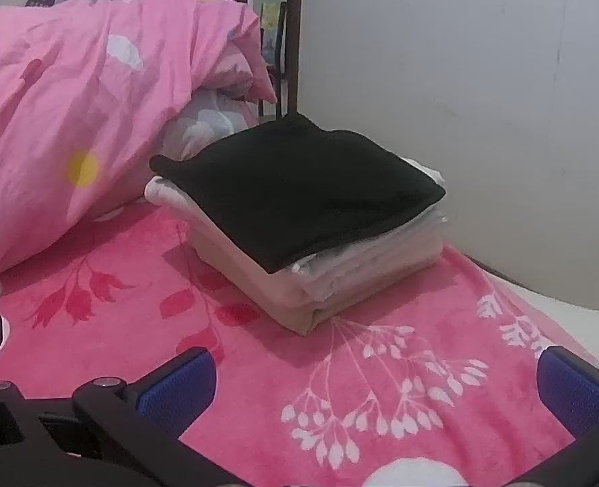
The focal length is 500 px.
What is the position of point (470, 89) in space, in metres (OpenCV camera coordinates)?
(0.455, -0.421, 1.248)

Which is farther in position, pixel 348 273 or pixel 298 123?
pixel 298 123

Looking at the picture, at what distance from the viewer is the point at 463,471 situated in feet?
1.035

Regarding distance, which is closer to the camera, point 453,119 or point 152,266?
point 152,266

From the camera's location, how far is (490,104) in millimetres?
1211

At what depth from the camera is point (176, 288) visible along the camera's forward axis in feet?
1.819

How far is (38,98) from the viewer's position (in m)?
0.539

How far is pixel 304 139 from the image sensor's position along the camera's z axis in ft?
1.865

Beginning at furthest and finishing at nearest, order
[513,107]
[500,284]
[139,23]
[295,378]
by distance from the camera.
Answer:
[513,107] → [139,23] → [500,284] → [295,378]

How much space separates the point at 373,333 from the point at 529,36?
37.81 inches

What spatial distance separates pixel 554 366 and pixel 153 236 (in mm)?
605

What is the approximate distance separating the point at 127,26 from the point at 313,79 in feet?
3.977

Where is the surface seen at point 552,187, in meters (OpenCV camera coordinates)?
(0.623, -0.138, 1.118)

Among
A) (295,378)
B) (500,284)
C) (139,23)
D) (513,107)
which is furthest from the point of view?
(513,107)

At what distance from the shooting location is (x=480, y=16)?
3.779 ft

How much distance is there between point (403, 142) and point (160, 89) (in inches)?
38.84

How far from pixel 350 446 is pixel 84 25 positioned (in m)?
0.669

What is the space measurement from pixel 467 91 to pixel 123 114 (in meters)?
0.967

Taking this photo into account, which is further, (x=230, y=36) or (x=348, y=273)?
(x=230, y=36)

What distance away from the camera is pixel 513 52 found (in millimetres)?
1100

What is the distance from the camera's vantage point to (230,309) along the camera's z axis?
522 mm

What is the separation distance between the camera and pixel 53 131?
0.536 meters

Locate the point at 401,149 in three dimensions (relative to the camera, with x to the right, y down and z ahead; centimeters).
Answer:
(32.0, -29.9, 154.3)
